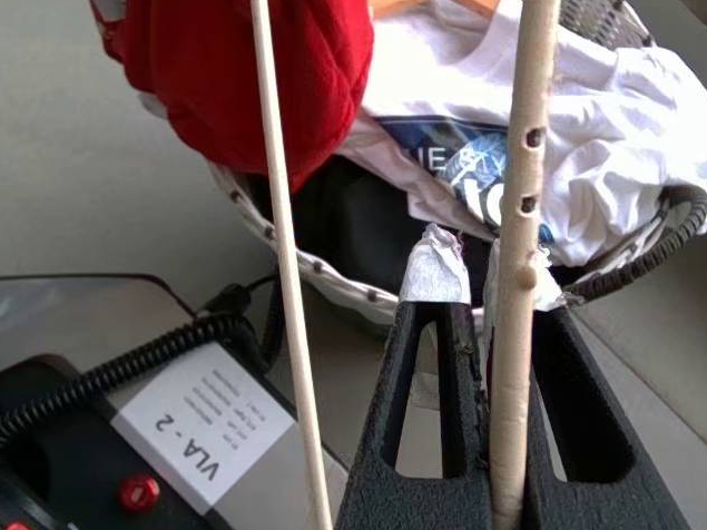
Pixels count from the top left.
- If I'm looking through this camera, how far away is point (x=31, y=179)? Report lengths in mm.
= 866
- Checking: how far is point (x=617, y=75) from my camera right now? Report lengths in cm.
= 55.4
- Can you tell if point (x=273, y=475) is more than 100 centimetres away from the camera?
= no
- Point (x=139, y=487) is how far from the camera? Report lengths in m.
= 0.548
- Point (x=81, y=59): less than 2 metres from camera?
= yes
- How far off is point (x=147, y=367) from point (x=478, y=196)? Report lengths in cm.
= 28.3
